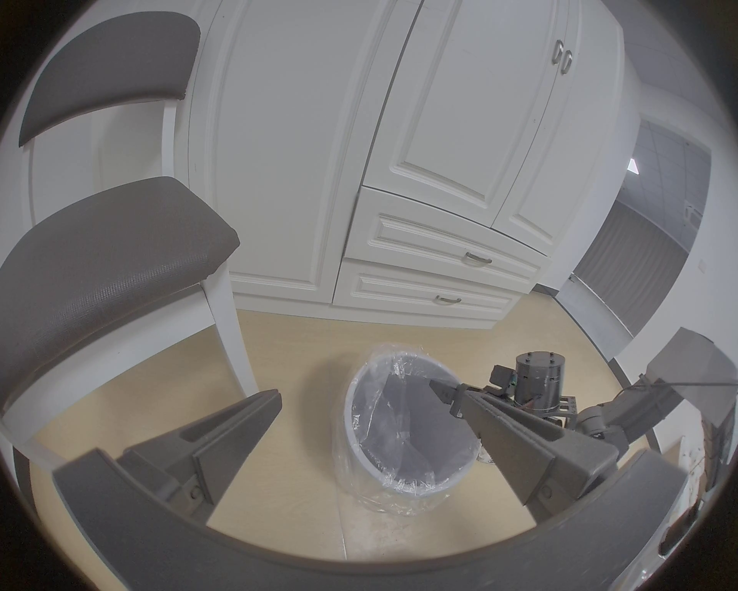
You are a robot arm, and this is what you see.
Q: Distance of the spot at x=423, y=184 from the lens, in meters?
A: around 0.420m
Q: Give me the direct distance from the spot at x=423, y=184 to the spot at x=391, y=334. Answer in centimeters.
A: around 49.8cm
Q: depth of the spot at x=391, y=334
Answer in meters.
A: around 0.716m
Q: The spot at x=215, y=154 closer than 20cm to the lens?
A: no
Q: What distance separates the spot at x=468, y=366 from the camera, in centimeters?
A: around 68.7cm
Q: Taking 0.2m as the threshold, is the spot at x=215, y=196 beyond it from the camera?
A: yes
